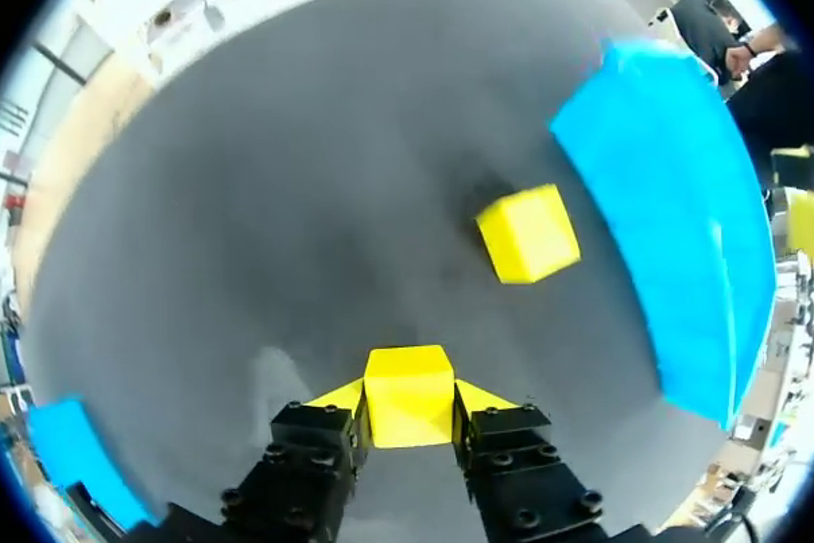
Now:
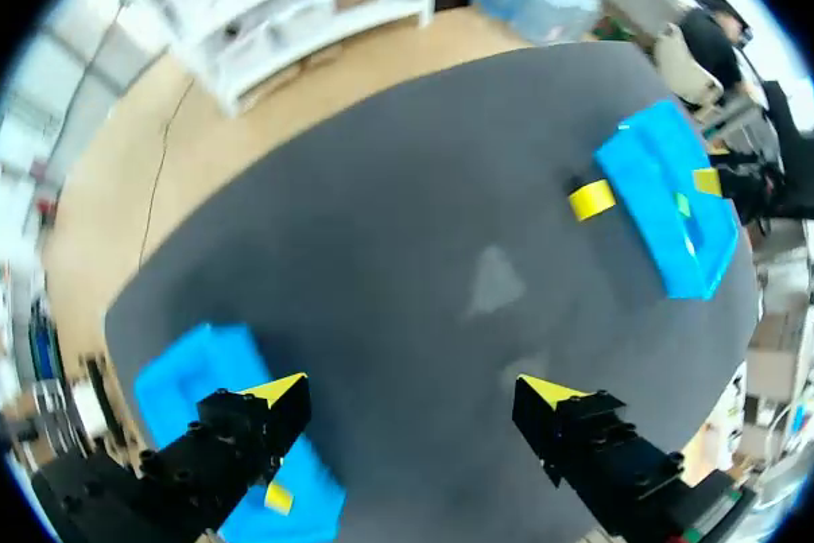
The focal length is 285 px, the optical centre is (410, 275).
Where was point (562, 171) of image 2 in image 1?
[467, 164]
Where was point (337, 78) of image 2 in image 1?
hidden
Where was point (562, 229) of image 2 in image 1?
[446, 305]
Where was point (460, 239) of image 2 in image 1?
[219, 326]
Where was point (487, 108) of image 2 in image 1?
[322, 55]
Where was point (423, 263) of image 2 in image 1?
[177, 362]
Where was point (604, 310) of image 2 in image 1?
hidden
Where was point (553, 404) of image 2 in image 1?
on the gripper
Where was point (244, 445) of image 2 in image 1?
on the gripper
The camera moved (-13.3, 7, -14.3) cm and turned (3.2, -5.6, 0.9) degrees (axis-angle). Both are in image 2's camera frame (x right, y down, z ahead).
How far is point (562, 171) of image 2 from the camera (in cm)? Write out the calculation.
Same point in image 1: (467, 164)
Lens distortion: too large to triangulate
Estimated depth ~ 27.7 cm
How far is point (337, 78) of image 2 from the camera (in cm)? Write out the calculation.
Same point in image 1: hidden, so can't triangulate
Estimated depth ~ 106.0 cm
